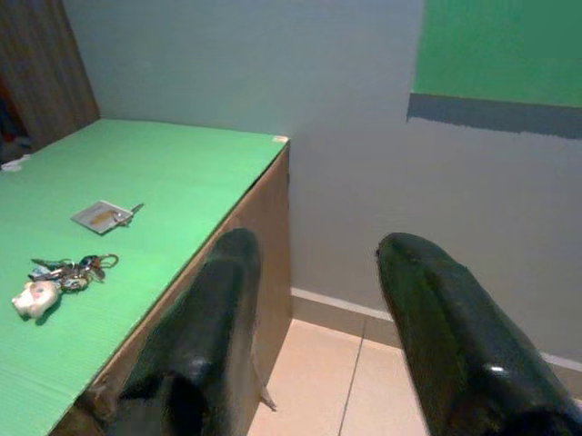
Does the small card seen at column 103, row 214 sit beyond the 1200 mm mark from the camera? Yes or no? No.
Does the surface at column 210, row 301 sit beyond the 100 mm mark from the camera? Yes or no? No.
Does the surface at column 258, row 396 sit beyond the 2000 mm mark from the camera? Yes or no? No.
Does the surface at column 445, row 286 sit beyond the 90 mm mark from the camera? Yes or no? No.
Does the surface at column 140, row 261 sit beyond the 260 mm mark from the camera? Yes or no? Yes.
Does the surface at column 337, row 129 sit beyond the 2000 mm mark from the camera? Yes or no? No.
